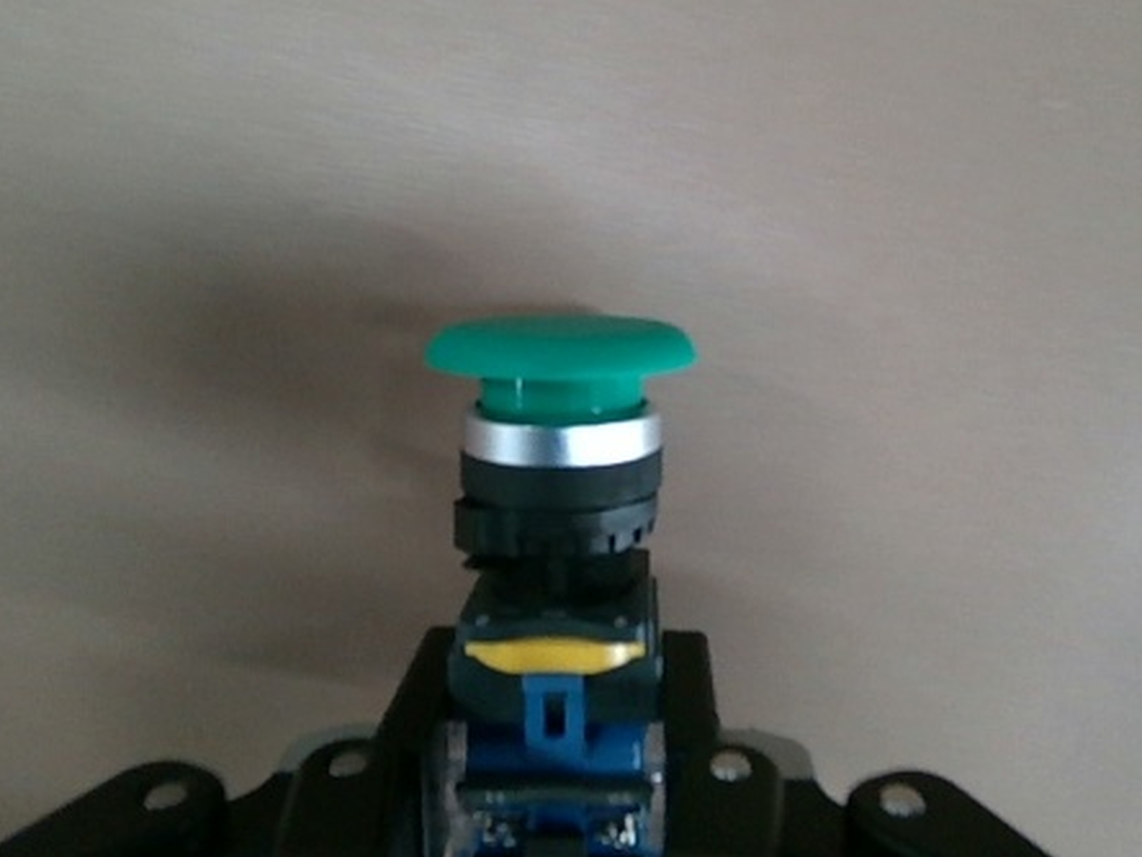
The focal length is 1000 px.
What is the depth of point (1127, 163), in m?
0.200
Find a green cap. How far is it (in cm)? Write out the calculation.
Pixel: (564, 366)
Edge pixels: (438, 370), (680, 370)
Size in pixels = 680 − 438 = 242 px
Physical size ≈ 3.4 cm
Depth = focal length × physical size ÷ size in pixels = 1000 × 3.4 ÷ 242 = 14.0 cm
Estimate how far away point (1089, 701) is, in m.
0.212
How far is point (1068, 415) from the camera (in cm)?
20.3
